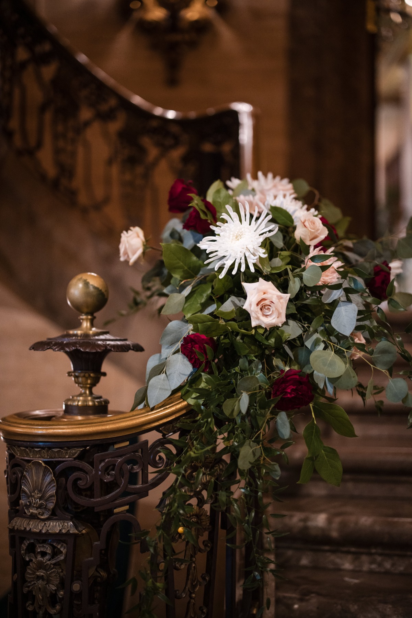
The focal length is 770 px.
Give me the range from the camera to the ornate urn finial located at (87, 344). In metres, please.
approx. 1.43 m
Width across the white spider chrysanthemum located at (238, 239), please. In metres, please.
approx. 0.14 m
closer one? the brass finial located at (87, 300) / the cream rose bud located at (265, 304)
the cream rose bud
Not the length, the width: how wide is the cream rose bud located at (265, 304) (metres)?
approx. 0.07 m
How long is the brass finial located at (87, 300), measured along its longest visible side (metres)?
approx. 0.12 m
How long is it, the shell motif ornament located at (38, 490) (metres)?
approx. 0.10 m
